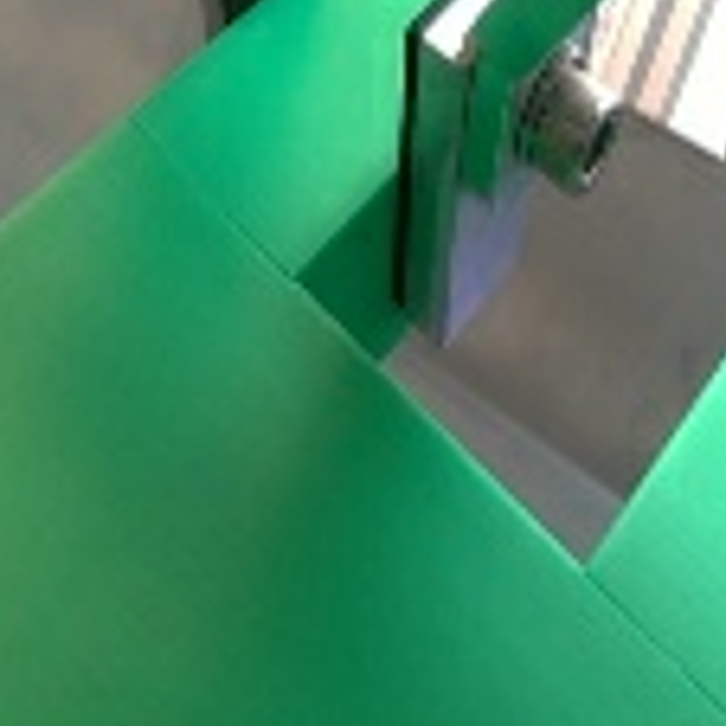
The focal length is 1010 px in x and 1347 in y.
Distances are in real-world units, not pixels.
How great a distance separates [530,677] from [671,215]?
0.494 metres

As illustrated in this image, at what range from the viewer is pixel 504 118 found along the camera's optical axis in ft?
0.389

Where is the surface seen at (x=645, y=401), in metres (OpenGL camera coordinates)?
(0.153, -0.016, -0.555)

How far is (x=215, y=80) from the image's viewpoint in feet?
0.436

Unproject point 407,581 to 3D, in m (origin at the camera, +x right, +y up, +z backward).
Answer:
(0.005, -0.017, -0.104)

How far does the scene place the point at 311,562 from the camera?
0.105 meters

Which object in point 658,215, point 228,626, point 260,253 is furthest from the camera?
point 658,215

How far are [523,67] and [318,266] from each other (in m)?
0.030

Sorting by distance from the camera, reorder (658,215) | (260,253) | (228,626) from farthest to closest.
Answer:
(658,215) → (260,253) → (228,626)

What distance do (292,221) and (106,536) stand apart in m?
0.038

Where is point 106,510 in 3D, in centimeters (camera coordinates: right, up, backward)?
(-2.8, -1.2, -10.6)

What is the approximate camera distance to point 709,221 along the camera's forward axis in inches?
21.87

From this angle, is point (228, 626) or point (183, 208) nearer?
point (228, 626)

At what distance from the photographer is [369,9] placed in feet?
0.467

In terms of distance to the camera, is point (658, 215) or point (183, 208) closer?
point (183, 208)

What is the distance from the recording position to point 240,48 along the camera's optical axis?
0.136m

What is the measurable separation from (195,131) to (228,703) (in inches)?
2.27

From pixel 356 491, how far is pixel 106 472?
27 millimetres

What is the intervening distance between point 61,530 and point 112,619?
0.033ft

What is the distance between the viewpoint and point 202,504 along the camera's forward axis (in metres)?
0.107

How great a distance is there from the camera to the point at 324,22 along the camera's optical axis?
14.0 centimetres

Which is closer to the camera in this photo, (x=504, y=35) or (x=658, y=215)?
(x=504, y=35)

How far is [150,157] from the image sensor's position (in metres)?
0.127
